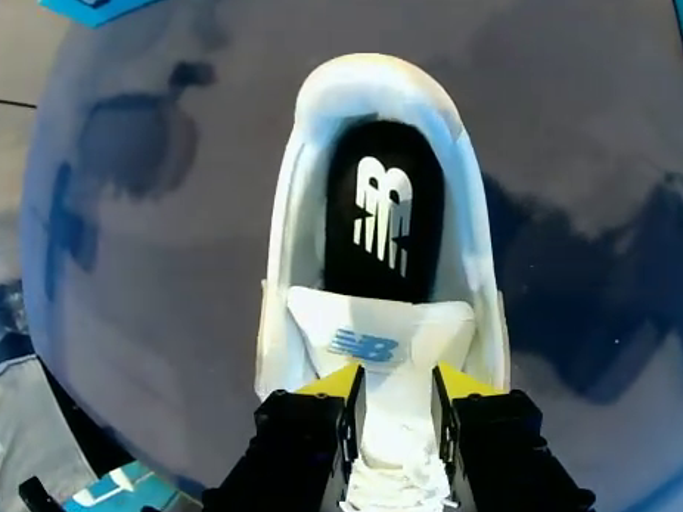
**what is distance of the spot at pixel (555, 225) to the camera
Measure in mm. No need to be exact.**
167 mm

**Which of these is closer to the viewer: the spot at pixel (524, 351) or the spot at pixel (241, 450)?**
The spot at pixel (524, 351)

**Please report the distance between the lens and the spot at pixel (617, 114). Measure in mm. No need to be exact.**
140 mm

